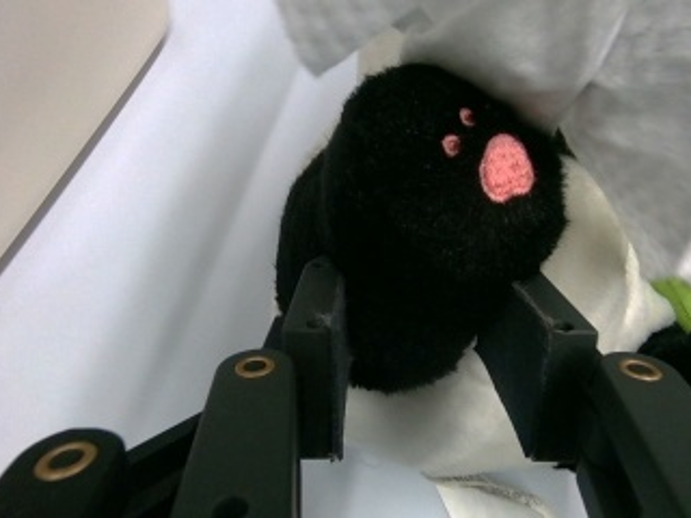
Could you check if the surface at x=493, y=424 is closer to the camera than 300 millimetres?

Yes

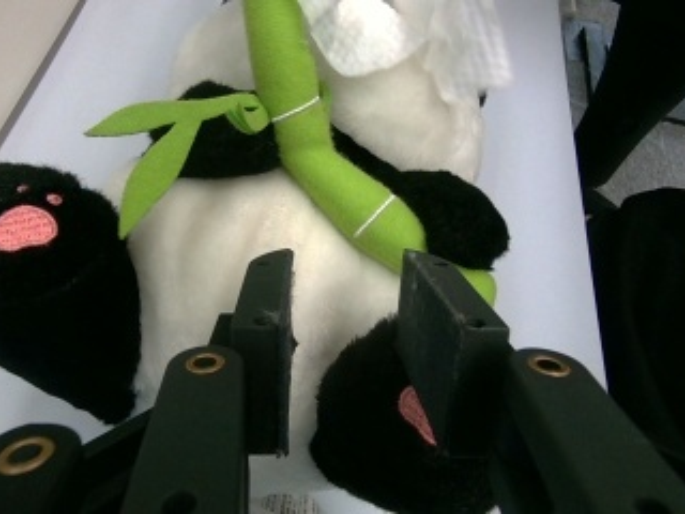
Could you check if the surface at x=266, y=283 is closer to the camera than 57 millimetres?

No

